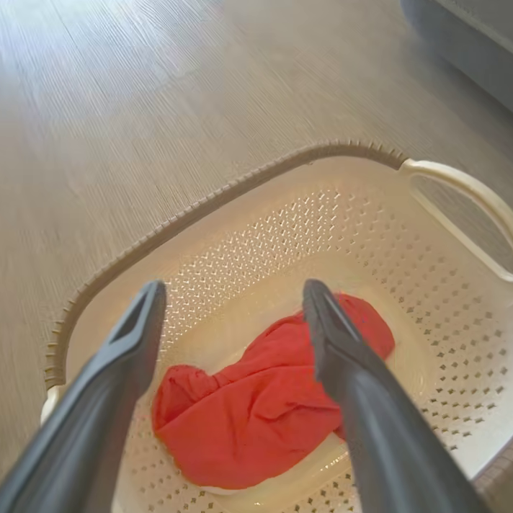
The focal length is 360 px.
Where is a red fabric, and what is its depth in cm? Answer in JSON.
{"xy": [245, 418], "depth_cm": 29.3}
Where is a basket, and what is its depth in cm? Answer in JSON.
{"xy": [328, 217], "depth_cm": 32.5}
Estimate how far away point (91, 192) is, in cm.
47.7
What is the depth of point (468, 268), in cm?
24.5
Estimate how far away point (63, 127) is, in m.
0.540
